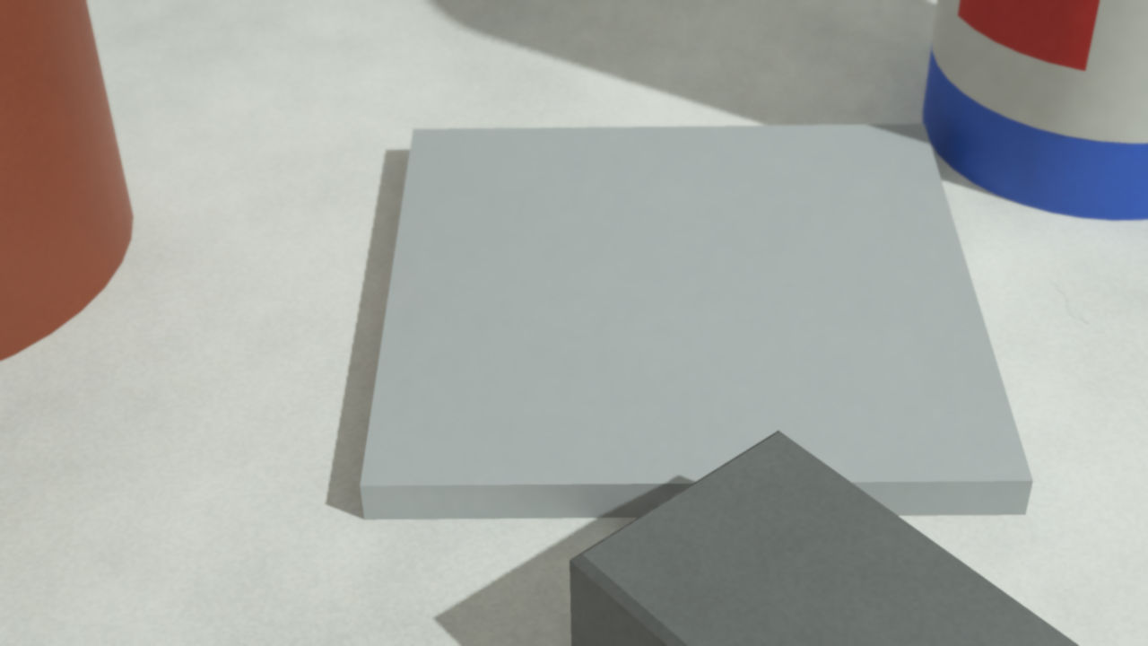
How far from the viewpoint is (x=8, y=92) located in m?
0.229

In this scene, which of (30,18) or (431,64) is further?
(431,64)

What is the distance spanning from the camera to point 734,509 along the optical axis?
192 mm

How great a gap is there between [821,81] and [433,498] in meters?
0.130

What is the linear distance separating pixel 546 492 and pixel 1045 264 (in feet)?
0.314

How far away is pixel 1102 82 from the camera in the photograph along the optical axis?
25.6 centimetres

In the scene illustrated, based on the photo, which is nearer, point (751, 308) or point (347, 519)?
point (347, 519)

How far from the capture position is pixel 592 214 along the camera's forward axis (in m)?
0.264

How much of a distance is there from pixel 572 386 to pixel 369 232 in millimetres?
57

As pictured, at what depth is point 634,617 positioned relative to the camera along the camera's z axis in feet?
0.592

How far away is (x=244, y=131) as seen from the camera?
297mm

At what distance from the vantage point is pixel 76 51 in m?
0.243

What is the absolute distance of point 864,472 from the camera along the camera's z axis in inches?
8.54

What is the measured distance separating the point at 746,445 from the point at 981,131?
8.4 centimetres

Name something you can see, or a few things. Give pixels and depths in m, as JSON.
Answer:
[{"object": "tile", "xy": [680, 323], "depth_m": 0.242}]

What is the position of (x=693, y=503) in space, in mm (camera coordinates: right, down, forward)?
(14, 21, 192)

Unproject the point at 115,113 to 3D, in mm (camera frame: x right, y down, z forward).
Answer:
(-83, -38, 302)

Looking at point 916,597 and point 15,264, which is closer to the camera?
point 916,597
